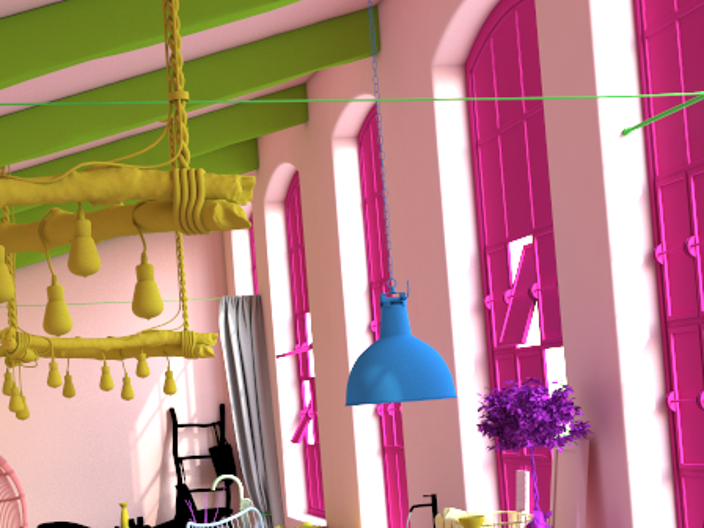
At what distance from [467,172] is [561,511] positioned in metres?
2.34

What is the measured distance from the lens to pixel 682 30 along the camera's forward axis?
5.52m

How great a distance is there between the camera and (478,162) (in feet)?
25.4

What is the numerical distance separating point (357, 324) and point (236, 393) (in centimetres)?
306

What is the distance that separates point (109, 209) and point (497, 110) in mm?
3345

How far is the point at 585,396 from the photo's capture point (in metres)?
6.00

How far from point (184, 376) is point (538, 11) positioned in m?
8.81

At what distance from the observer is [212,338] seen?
9874 millimetres

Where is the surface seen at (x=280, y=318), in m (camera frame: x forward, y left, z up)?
(12.46, 0.64, -0.49)

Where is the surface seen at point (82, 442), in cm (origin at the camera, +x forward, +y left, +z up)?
(1409, 276, -182)

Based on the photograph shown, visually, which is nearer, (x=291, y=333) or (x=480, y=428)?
(x=480, y=428)

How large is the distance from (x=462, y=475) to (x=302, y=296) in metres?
4.74

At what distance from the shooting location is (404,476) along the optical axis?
372 inches

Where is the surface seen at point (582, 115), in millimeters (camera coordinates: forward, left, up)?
(5914, -958, 615)

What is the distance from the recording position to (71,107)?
26.9ft

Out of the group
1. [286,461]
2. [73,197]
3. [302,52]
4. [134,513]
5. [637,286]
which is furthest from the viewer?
[134,513]

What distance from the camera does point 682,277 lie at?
5.58 meters

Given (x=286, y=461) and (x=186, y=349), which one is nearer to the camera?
(x=186, y=349)

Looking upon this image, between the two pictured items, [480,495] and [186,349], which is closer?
[480,495]

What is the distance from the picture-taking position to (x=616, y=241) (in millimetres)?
5731

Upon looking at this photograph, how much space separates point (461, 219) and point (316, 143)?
9.55 feet

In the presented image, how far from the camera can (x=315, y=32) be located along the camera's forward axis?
8625 millimetres

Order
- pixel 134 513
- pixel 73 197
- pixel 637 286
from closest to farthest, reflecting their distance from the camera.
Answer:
pixel 73 197 → pixel 637 286 → pixel 134 513
